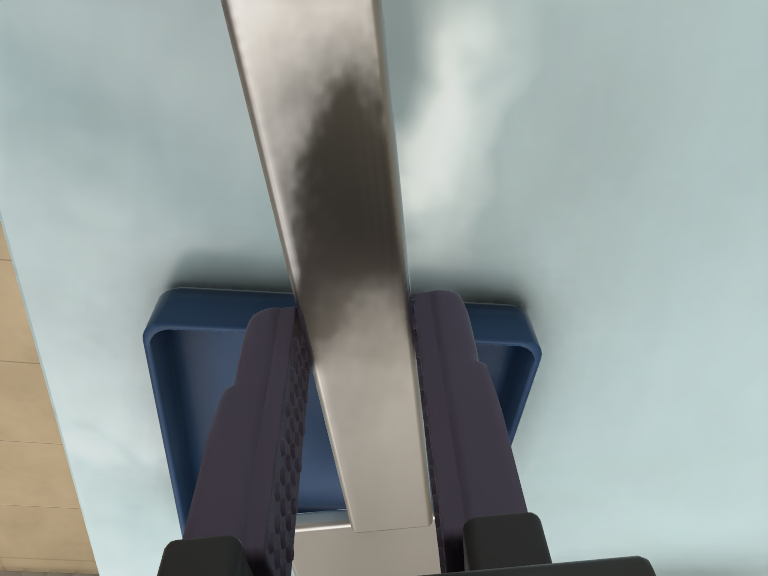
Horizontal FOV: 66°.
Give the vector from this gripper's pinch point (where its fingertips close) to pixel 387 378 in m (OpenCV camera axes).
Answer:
(0.006, 0.012, 0.004)

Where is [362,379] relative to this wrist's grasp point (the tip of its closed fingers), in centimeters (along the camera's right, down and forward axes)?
(0.1, 1.2, 0.4)

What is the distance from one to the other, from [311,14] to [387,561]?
0.16 metres

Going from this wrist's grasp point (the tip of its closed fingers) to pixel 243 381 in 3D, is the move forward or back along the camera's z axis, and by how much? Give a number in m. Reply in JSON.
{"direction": "back", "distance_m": 0.022}

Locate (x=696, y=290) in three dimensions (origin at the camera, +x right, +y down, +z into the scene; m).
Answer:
(0.111, 0.001, 0.210)

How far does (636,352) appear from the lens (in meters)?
0.23

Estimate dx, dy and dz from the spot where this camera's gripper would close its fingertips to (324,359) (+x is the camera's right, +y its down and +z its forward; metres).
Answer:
(-0.008, 0.007, 0.000)

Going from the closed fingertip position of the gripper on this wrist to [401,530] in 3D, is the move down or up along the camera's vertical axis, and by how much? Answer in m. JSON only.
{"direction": "down", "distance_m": 0.064}

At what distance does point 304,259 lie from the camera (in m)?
0.11

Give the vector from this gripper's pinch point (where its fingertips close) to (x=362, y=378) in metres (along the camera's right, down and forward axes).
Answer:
(0.001, 0.012, 0.004)

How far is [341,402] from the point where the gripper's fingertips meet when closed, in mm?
20

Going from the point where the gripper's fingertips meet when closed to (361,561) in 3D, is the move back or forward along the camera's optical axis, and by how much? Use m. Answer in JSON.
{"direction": "forward", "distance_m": 0.059}

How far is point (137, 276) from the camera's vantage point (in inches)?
7.84

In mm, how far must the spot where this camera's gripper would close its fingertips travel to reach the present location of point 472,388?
37

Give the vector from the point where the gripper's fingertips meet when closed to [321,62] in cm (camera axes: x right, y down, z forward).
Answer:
(-0.4, -4.4, -3.8)

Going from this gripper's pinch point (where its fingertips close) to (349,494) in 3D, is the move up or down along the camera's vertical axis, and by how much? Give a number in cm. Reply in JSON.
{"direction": "down", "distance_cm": 4.7}

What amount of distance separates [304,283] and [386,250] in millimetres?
18

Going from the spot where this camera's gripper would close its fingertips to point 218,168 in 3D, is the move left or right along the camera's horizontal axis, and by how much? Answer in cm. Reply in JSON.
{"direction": "left", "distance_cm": 4.4}

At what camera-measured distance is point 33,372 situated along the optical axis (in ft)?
4.70

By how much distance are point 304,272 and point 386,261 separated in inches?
0.64
